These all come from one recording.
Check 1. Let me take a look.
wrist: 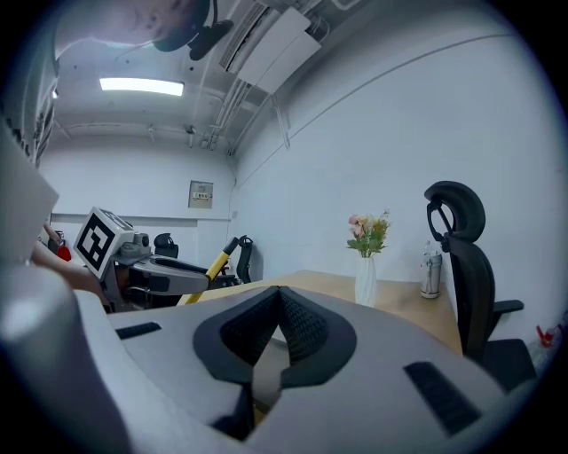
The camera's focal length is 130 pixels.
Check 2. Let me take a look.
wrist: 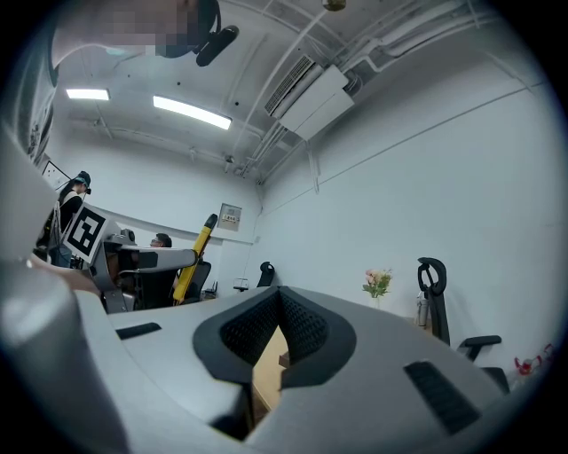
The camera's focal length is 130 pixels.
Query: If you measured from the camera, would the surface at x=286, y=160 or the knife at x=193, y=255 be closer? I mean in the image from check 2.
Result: the knife at x=193, y=255
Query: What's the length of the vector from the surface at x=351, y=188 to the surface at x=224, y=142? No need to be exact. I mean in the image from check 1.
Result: 2.80 meters
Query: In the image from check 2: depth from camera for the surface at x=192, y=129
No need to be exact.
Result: 2.04 meters
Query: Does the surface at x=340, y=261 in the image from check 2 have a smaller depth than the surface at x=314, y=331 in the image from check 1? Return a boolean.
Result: false
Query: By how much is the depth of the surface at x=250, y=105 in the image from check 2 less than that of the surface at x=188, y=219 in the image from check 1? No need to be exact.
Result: 0.48 meters
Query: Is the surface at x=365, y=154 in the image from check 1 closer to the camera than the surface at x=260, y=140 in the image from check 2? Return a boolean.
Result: true
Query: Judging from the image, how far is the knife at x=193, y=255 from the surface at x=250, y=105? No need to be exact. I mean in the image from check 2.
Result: 2.59 meters
